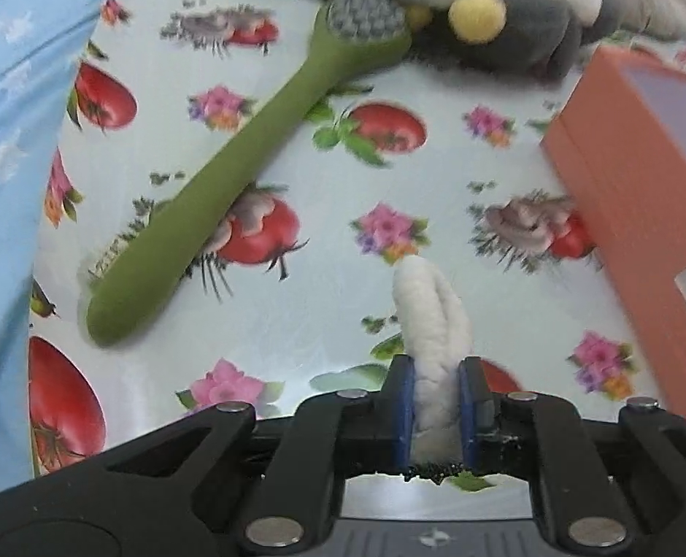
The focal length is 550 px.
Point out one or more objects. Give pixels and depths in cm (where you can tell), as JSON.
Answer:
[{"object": "white fluffy band", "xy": [430, 328]}, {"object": "orange box", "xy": [644, 229], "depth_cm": 37.0}, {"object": "green long-handled brush", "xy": [241, 164], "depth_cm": 37.5}]

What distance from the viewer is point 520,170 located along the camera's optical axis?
1.550ft

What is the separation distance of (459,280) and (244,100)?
0.787 ft

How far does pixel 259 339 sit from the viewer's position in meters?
0.323

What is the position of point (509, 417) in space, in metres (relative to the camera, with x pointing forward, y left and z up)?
(0.100, -0.031, -0.027)

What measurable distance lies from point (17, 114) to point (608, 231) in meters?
0.499

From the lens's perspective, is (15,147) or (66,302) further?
(15,147)

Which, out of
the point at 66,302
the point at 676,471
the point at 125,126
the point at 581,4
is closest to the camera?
the point at 676,471

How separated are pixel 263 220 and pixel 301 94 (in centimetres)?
12.6

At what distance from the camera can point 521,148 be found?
1.620ft

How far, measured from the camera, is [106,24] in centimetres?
44.6

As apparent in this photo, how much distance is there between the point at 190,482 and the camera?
0.072 metres

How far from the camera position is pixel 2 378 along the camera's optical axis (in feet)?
0.864

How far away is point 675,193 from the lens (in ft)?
1.098

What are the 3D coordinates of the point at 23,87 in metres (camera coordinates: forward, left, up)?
(0.393, 0.283, 0.154)

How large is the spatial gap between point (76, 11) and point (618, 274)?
0.579 meters

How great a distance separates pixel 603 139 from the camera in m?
0.414

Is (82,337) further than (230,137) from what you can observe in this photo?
No
